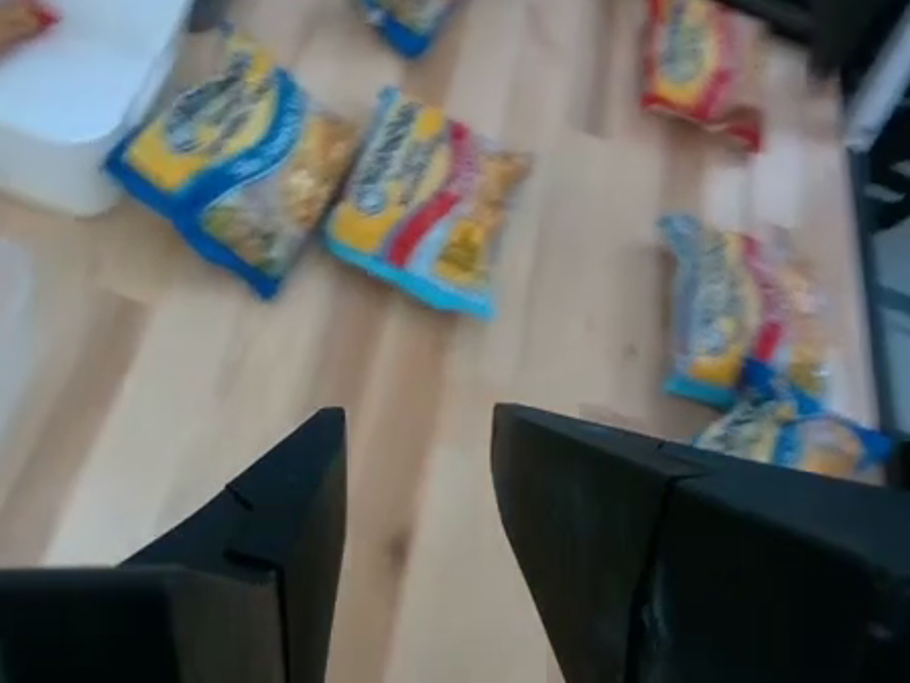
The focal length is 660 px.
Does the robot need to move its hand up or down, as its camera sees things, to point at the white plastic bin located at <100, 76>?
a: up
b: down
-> a: up
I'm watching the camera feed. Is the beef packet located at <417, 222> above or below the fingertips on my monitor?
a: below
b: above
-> b: above
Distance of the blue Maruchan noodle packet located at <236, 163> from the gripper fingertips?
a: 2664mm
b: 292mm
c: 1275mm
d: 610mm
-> b: 292mm
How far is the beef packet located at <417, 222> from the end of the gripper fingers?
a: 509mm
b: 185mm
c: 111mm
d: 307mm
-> d: 307mm
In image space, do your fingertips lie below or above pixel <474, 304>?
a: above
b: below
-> b: below
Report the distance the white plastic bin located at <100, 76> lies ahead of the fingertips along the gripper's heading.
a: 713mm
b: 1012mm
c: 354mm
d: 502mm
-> c: 354mm
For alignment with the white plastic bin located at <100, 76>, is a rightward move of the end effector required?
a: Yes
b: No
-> b: No
